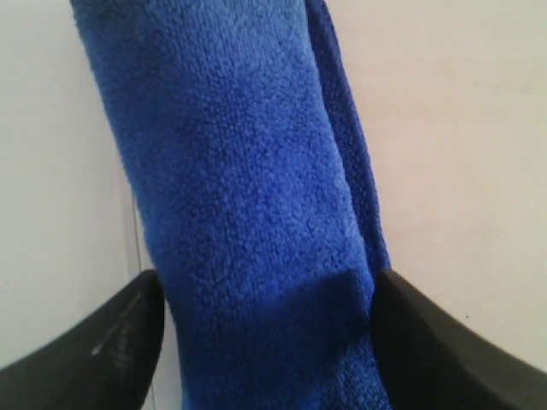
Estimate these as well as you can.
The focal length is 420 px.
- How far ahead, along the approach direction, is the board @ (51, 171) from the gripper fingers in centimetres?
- 3.5 centimetres
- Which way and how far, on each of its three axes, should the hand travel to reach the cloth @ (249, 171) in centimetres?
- Left: 0.5 centimetres, up: 3.9 centimetres, back: 0.0 centimetres
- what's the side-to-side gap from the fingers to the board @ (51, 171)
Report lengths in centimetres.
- Left: 7.3 centimetres
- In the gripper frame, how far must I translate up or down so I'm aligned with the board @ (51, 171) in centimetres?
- Up: 2.7 centimetres
